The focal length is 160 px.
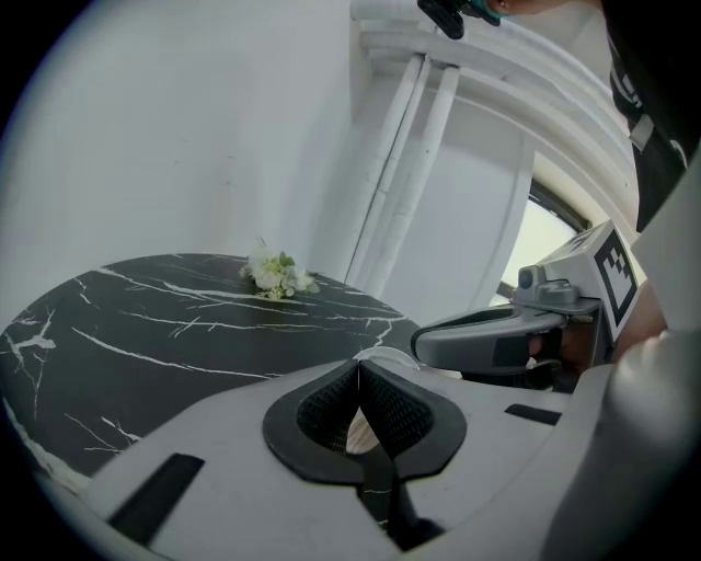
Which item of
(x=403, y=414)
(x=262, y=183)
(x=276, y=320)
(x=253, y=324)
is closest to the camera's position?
(x=403, y=414)

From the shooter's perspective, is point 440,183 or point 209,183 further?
point 440,183

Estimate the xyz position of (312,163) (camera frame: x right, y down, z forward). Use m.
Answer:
(-0.192, -0.551, 0.678)

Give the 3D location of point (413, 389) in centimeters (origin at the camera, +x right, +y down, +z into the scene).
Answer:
(2.8, 5.1, 6.6)

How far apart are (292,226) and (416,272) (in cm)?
68.1

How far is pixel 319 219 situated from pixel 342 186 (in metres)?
0.23

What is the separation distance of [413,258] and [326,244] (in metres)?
0.49

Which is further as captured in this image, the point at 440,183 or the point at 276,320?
the point at 440,183

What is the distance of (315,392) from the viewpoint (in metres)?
0.07

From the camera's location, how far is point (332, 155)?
0.78 m

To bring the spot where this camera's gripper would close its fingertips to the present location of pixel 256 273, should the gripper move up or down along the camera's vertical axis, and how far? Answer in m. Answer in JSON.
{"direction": "up", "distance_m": 0.066}

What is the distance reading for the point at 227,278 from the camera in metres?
0.31

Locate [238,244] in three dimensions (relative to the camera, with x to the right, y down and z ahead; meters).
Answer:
(-0.400, -0.122, 0.503)

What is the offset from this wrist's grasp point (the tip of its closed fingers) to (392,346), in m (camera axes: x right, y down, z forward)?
(0.066, 0.072, 0.183)

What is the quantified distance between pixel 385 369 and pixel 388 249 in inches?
24.97

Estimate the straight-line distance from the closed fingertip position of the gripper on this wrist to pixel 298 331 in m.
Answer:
0.17

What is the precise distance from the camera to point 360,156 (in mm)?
797

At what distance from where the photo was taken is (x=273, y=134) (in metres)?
0.42

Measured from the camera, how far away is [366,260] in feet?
2.45

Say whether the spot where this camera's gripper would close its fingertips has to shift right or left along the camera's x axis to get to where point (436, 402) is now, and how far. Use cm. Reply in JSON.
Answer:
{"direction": "right", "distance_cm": 2.4}

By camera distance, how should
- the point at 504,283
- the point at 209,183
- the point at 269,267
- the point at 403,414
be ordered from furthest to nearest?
the point at 504,283 > the point at 209,183 > the point at 269,267 > the point at 403,414

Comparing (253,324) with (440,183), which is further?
(440,183)

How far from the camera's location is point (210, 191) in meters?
0.34

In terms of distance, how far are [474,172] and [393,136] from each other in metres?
0.49

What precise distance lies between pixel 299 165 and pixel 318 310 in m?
0.64

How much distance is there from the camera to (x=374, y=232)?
71.2 cm

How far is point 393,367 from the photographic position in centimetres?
9.6
